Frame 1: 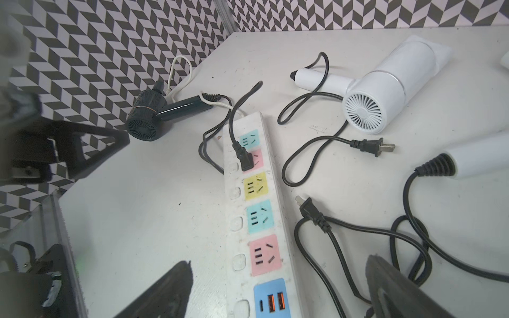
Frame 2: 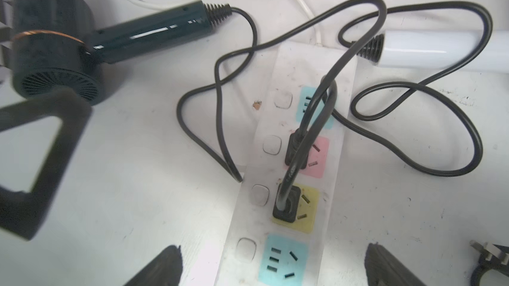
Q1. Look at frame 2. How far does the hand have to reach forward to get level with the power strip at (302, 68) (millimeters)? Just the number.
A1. 143

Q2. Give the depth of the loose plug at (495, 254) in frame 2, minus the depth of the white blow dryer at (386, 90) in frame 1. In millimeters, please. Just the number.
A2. -51

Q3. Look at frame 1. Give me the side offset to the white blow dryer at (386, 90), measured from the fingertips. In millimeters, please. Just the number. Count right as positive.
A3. 137

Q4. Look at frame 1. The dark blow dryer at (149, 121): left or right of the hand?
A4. left

